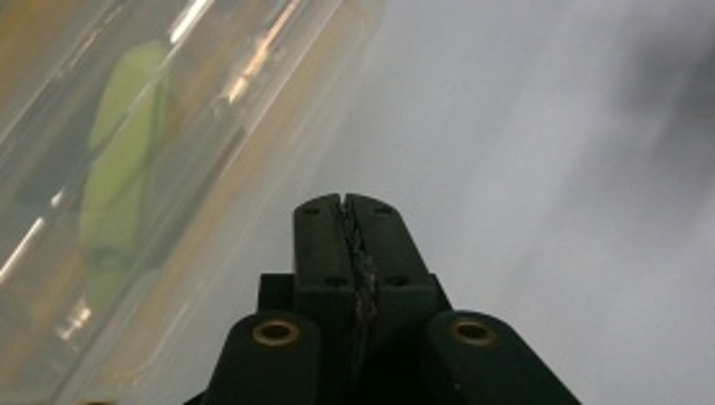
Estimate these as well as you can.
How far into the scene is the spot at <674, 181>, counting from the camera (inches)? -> ~14.5 inches
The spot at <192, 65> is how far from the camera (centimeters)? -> ~24.4 centimeters
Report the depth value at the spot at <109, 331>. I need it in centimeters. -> ~28.9 centimeters
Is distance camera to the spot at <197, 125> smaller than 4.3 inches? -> no
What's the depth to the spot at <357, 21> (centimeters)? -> ~40.1 centimeters
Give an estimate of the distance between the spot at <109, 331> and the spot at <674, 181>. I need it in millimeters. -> ~346 millimeters
